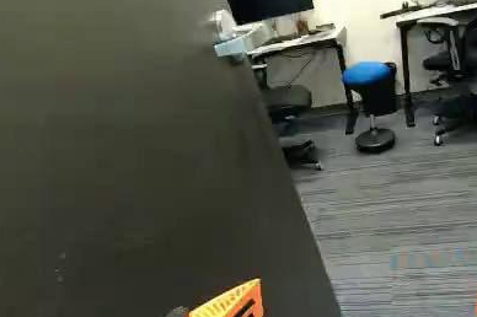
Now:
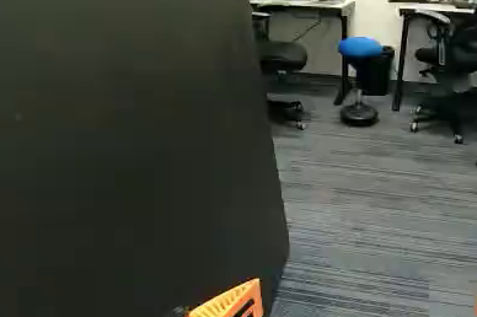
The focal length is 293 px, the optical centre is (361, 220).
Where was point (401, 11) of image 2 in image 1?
[398, 25]
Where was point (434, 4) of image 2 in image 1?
[430, 8]
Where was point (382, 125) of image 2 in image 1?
[403, 146]
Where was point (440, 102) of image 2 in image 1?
[459, 107]
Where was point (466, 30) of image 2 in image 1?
out of view
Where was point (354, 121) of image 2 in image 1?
[372, 148]
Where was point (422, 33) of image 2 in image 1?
[422, 41]
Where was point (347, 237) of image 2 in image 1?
[403, 290]
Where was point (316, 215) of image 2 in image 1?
[361, 268]
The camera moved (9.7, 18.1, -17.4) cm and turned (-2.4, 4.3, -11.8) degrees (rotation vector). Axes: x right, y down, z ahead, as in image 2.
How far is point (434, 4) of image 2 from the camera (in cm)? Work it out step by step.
Same point in image 1: (430, 8)
Lens distortion: small
With the camera's turn undone = (430, 8) rotated by (2.4, -4.3, 11.8) degrees = (452, 10)
Shift in x = 452 - 434 = 18 px
Pixels from centre = 452 - 361 = 91 px
Depth = (focal length * move right - pixels from centre * move ahead) / shift = (293 * 9.7 - 91 * (-17.4)) / 18 = (2842.1 - (-1583.4)) / 18 = 4425.5 / 18 = 245.9 cm
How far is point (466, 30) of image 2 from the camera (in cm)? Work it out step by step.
Same point in image 1: out of view, so can't triangulate
Estimated depth: about 184.9 cm
